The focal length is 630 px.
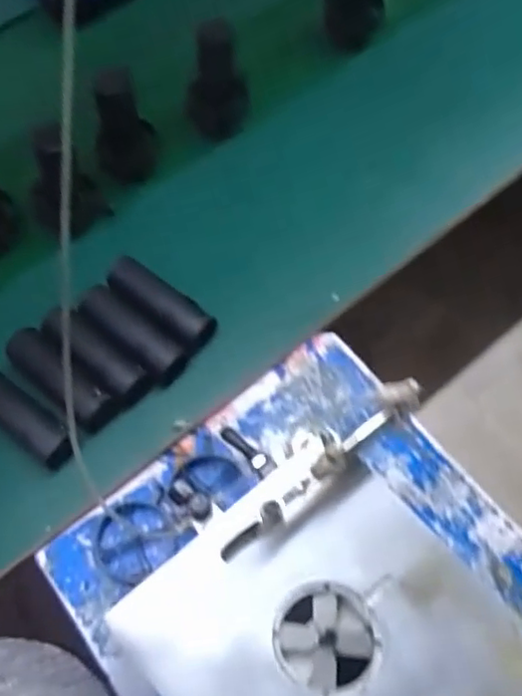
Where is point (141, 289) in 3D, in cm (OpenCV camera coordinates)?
(-16.2, -7.8, 85.5)

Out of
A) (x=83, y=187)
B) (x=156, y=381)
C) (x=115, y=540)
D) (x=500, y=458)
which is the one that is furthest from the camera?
(x=500, y=458)

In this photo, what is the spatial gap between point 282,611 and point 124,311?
17.43 inches

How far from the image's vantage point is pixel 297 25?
1126 millimetres

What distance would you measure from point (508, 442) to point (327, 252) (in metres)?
0.766

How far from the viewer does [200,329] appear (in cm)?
84.6

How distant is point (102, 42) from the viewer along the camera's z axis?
1192 mm

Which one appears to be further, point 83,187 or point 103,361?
point 83,187

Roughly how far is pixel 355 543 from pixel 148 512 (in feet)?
0.906

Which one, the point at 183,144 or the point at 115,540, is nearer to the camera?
the point at 115,540

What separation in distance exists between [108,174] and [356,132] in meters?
0.440

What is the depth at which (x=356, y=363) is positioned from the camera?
2.932 ft

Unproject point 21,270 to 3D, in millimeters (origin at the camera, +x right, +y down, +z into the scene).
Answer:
(-366, -118, 953)

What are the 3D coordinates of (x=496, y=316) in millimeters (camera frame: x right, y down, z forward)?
(613, -77, 1748)

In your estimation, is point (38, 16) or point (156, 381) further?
point (38, 16)

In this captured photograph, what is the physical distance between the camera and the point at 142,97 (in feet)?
4.180

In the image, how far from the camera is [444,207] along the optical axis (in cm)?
124.1

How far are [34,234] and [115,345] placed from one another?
10.28 inches

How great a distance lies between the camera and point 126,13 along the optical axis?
1232mm

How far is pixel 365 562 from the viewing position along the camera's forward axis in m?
0.616

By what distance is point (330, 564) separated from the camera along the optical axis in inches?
24.15

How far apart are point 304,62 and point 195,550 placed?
887 millimetres

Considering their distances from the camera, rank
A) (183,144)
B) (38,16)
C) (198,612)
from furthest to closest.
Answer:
(38,16), (183,144), (198,612)
